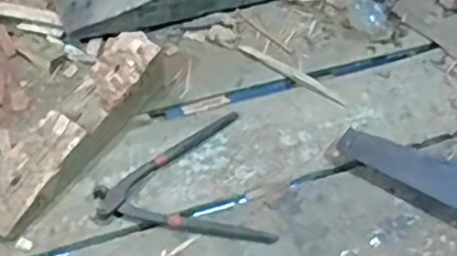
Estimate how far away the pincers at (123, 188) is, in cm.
79.1
